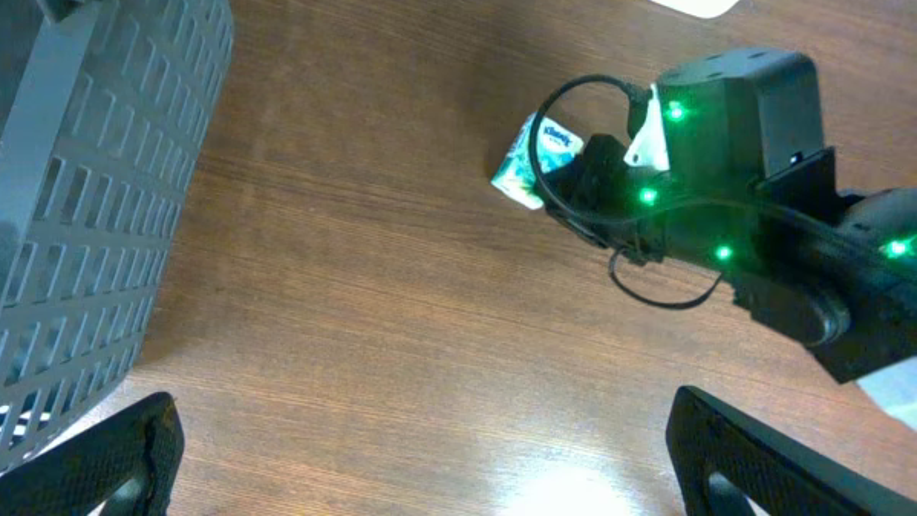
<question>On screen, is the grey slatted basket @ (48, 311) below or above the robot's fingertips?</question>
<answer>Above</answer>
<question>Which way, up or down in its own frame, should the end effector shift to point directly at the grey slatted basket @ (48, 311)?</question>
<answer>down</answer>
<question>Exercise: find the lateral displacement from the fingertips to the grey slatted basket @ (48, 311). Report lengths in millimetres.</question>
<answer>left: 184</answer>
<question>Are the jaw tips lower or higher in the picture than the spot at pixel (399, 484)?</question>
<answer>Higher</answer>
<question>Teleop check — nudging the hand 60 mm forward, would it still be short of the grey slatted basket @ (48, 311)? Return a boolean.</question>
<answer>True</answer>
